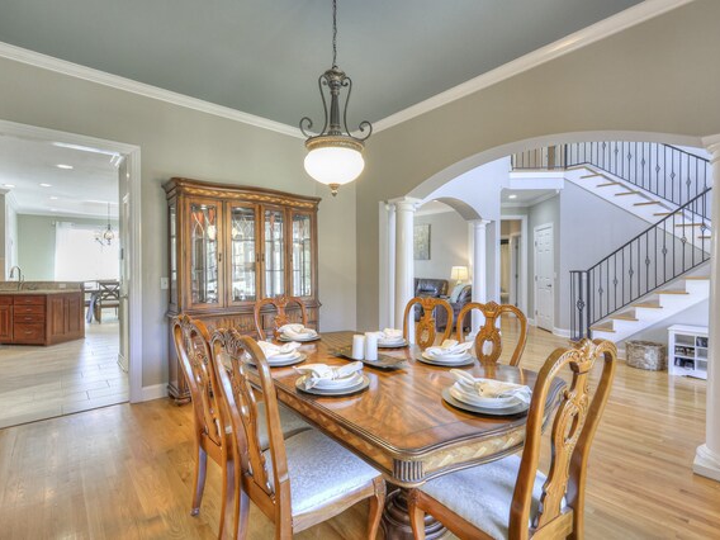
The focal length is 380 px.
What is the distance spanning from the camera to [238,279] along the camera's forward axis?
3.67m

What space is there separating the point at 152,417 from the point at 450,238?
24.1 feet

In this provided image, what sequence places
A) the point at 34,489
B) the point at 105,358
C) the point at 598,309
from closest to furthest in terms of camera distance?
1. the point at 34,489
2. the point at 105,358
3. the point at 598,309

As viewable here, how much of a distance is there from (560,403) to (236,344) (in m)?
1.01

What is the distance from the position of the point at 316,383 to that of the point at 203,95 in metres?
3.22

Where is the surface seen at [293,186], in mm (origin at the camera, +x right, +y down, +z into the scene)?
(-776, -969, 4464)

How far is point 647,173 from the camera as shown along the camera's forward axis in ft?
21.9

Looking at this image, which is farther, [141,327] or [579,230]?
[579,230]

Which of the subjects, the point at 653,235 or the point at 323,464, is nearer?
the point at 323,464

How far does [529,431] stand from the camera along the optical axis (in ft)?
3.39

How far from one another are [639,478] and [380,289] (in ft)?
9.29

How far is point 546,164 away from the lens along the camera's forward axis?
774cm

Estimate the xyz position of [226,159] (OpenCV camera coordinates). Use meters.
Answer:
(-1.38, -1.15, 3.95)

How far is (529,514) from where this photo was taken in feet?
3.59

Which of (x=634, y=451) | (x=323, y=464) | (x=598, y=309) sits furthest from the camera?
(x=598, y=309)

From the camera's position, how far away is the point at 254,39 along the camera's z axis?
8.97ft

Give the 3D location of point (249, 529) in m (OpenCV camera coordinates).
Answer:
(-0.54, 1.26, 1.86)

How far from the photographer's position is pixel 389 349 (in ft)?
7.87

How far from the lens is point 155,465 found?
2.41 meters

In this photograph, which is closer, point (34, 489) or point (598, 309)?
point (34, 489)

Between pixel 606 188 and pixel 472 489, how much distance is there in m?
6.87

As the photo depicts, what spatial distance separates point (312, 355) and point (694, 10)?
3008 millimetres

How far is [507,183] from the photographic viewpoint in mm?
6589
